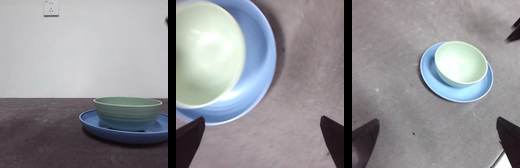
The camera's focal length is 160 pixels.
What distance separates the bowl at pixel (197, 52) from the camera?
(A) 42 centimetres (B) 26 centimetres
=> B
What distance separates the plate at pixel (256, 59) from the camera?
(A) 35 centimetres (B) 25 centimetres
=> B
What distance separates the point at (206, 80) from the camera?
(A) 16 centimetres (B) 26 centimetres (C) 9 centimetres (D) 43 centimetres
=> B
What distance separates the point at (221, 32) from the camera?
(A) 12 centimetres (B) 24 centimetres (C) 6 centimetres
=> B
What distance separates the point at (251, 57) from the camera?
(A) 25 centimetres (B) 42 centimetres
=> A
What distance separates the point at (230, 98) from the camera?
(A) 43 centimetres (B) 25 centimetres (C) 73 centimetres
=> B
